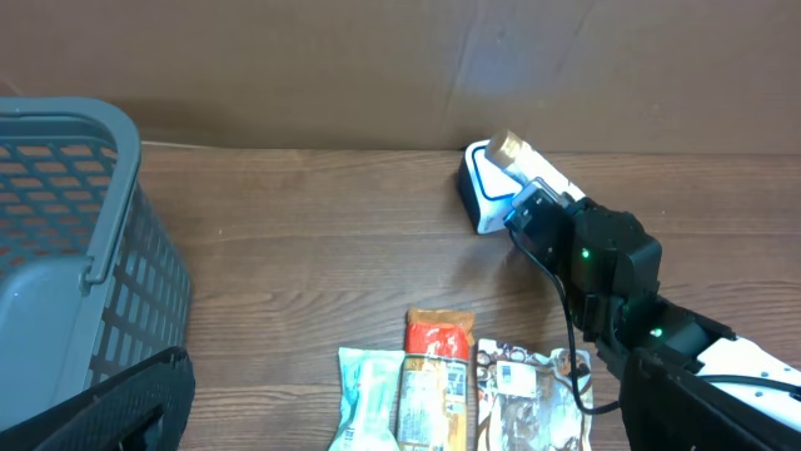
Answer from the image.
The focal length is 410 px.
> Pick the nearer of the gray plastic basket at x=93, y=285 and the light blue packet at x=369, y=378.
the gray plastic basket
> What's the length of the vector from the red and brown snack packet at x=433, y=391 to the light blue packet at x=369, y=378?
80 mm
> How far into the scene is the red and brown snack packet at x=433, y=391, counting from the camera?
496 mm
